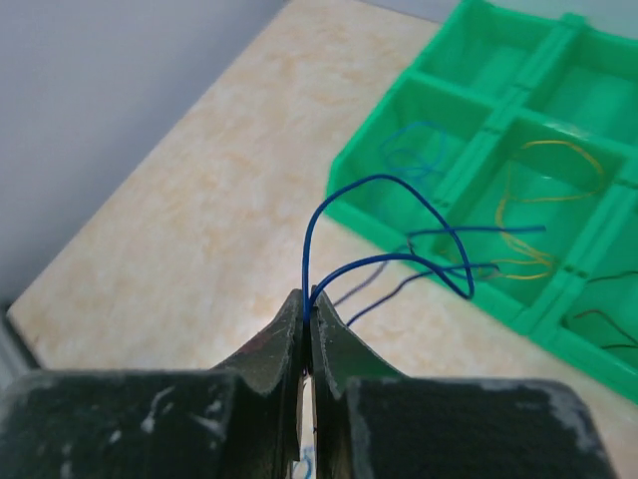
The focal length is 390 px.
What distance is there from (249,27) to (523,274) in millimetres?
608

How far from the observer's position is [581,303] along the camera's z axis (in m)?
0.36

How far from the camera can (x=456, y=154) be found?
1.500ft

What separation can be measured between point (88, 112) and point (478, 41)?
0.55 m

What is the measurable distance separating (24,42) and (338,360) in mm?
591

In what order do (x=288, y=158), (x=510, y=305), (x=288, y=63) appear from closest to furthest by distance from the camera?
(x=510, y=305), (x=288, y=158), (x=288, y=63)

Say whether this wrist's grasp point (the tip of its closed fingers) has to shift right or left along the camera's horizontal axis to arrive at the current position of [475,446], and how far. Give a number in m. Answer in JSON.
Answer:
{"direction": "right", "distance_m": 0.016}

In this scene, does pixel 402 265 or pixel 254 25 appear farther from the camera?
pixel 254 25

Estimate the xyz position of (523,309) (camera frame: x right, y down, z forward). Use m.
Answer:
(0.179, 0.058, 0.338)

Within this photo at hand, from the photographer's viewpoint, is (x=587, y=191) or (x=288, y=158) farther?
(x=288, y=158)

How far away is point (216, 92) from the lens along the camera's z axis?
2.028 ft

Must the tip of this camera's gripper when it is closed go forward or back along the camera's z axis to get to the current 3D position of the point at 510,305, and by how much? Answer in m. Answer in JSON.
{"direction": "forward", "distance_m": 0.195}

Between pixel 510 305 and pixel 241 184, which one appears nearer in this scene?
pixel 510 305

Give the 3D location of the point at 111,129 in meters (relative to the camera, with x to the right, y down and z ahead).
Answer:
(-0.322, -0.176, 0.600)

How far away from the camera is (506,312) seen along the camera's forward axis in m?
0.35

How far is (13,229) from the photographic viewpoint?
56.6cm

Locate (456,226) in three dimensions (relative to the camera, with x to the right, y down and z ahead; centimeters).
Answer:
(14.2, -1.7, 40.3)

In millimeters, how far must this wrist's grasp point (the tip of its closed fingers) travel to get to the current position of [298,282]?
308

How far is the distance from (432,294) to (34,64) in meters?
0.56

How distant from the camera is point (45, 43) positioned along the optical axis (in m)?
0.48

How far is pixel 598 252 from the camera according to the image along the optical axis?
307 millimetres

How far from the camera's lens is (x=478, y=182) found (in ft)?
1.26

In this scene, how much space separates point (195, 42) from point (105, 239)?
13.65 inches

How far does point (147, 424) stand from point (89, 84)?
2.111 ft

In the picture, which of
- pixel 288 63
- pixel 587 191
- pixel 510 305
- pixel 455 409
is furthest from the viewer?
pixel 288 63

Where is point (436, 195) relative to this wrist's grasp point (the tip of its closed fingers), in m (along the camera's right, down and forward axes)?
(0.113, -0.065, 0.217)

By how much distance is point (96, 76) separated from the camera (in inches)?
21.43
